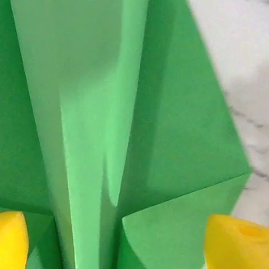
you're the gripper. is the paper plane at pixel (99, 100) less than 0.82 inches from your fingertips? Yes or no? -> no
